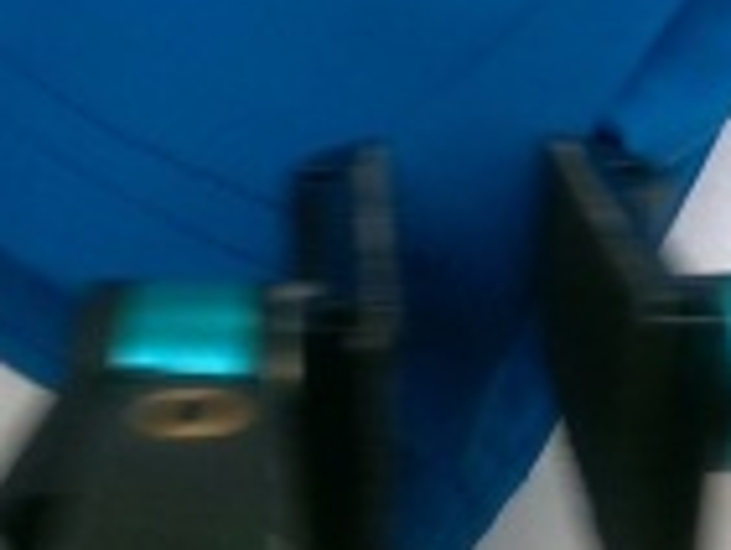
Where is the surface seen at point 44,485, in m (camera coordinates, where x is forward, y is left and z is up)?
(0.070, 0.020, -0.013)

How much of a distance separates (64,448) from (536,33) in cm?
7.0

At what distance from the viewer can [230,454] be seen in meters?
0.068

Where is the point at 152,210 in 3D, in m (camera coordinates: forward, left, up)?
(0.108, 0.021, 0.006)

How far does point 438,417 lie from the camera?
0.336 feet

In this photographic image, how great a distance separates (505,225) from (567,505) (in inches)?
1.06

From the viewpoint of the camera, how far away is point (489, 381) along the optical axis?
10.3 cm

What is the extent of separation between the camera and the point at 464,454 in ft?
0.334

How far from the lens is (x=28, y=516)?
6.9cm

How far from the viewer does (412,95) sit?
0.117 m

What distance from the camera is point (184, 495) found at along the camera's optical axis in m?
0.064

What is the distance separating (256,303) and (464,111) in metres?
0.041

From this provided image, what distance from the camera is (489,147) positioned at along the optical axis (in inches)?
4.32

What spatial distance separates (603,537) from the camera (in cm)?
9.1

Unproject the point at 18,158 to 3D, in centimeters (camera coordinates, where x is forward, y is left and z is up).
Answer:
(11.0, 3.4, 1.2)

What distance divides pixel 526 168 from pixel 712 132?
0.124 ft

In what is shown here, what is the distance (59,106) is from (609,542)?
69 mm
